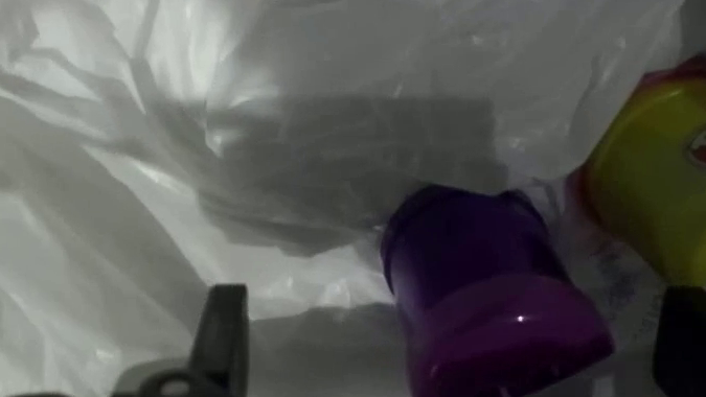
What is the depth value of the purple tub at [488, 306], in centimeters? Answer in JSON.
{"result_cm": 15.7}
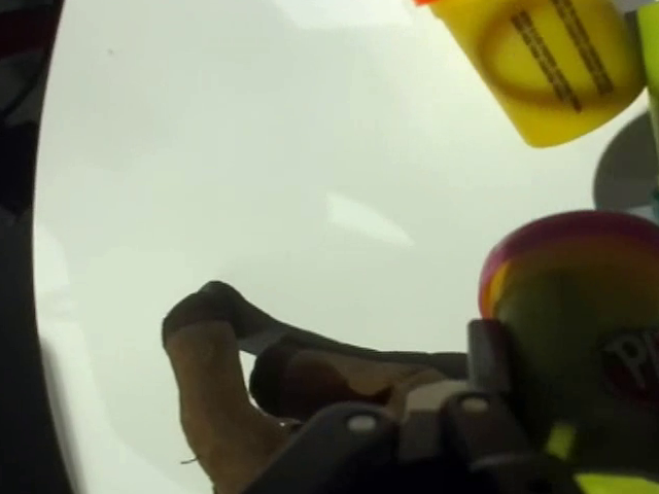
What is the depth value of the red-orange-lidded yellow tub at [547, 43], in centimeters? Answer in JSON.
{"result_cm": 17.6}
